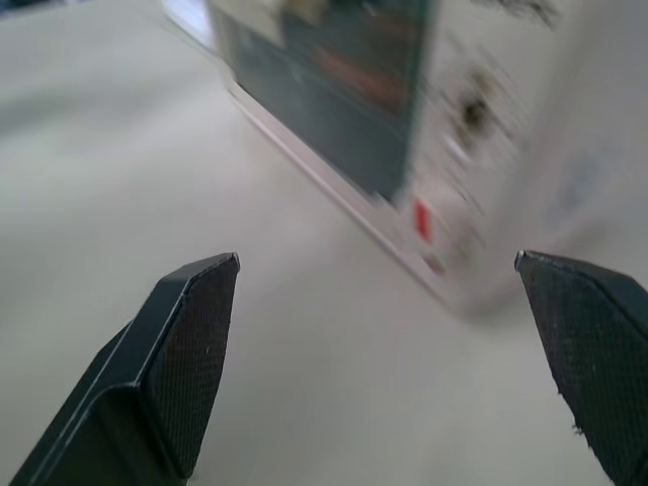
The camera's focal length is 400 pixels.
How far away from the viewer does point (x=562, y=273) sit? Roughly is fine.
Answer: About 3 in from the camera.
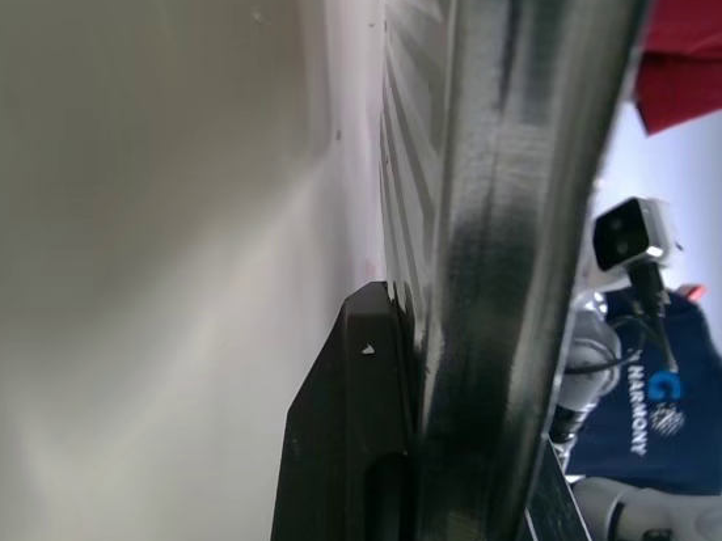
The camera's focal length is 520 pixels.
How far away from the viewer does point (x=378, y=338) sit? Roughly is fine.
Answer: About 3 in from the camera.
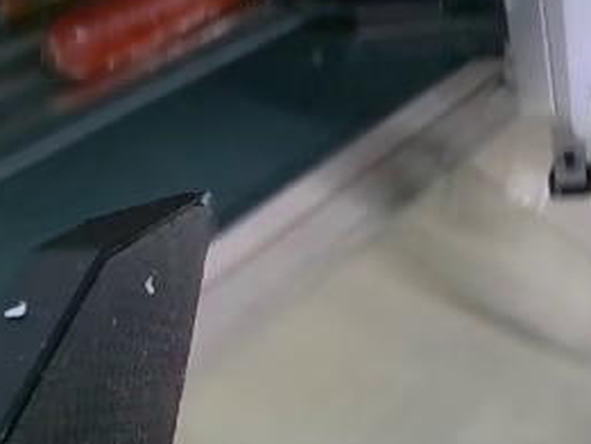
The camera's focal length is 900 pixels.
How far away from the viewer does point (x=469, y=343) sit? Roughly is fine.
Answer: About 11 in from the camera.
